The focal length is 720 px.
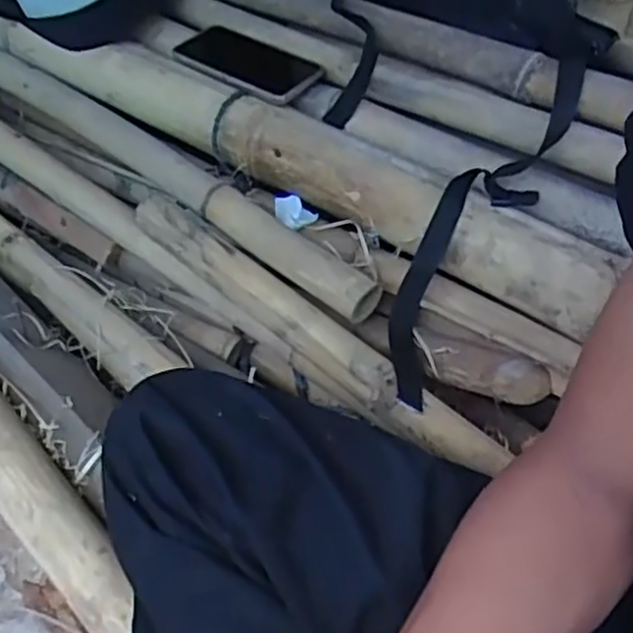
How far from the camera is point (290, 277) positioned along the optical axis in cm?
65.4

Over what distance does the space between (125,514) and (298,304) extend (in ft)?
0.81

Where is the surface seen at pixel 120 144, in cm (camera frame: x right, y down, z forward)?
(-21.0, -18.4, 76.0)

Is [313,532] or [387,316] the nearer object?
[313,532]

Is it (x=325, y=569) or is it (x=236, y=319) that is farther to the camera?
(x=236, y=319)

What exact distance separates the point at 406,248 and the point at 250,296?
16.1cm

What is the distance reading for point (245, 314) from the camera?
2.174 feet

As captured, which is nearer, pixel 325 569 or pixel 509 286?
pixel 325 569

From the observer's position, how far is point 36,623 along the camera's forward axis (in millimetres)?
528

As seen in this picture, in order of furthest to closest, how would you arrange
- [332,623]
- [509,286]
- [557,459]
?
[509,286]
[332,623]
[557,459]

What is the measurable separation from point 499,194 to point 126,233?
37.3 centimetres

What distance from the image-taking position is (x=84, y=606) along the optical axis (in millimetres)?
497

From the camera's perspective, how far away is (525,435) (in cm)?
70.8

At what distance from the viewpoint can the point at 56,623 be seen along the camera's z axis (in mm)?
525

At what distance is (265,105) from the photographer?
0.74m

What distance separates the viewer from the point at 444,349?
636mm

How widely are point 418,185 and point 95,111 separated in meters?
0.37

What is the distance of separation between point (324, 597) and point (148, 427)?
14.3 centimetres

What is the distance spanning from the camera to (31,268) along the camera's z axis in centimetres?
75.5

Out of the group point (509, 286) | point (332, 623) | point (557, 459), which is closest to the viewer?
point (557, 459)

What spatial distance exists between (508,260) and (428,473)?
26.6cm

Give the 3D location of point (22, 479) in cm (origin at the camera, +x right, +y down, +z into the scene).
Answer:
(-21.7, 12.0, 53.1)

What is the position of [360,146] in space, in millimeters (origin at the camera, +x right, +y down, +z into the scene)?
(44, -171, 719)
